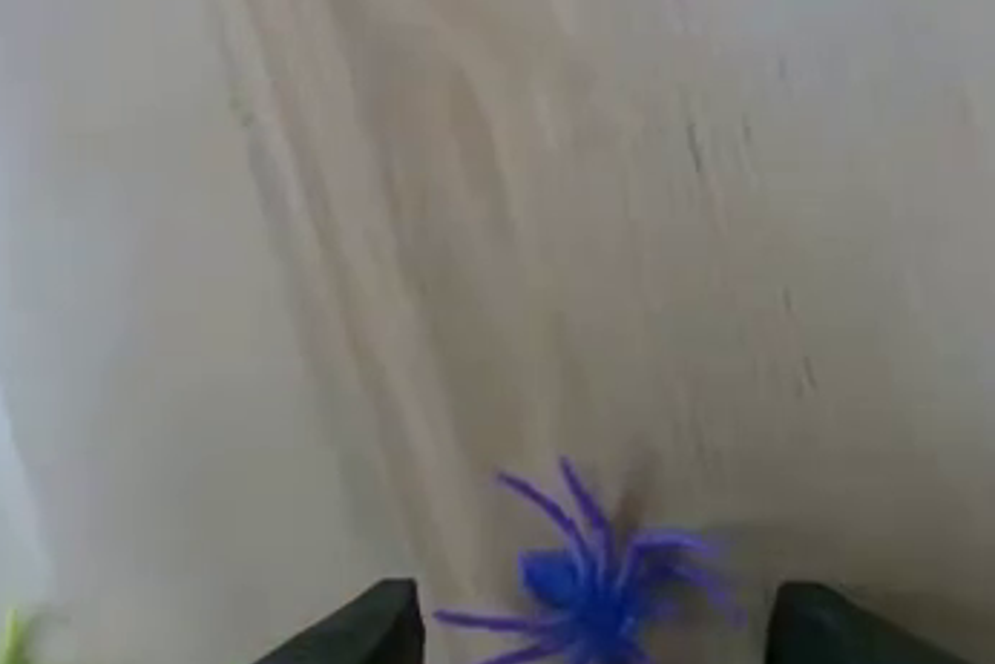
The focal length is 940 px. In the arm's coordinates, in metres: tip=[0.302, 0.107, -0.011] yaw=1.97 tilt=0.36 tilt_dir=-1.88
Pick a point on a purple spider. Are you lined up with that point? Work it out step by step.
Purple spider: pixel (596, 584)
Going straight down, the gripper lands at: (615, 629)
Error right in the image ≈ -0.002 m
Error up in the image ≈ 0.005 m
Image right, in the arm's axes = (cos(yaw), sin(yaw)) = (cos(1.97), sin(1.97)) = (-0.389, 0.921)
Image up, in the arm's axes = (-sin(yaw), cos(yaw)) = (-0.921, -0.389)
Move = error right × image right + error up × image up = -0.002 × (-0.389, 0.921) + 0.005 × (-0.921, -0.389) = (-0.004, -0.004) m
Goal = tip + move = (0.302, 0.107) + (-0.004, -0.004) = (0.298, 0.103) m
Length of the move = √((-0.004)² + (-0.004)²) = 0.006 m
Lined up (within 0.02 m)? 0.006 < 0.02, so yes
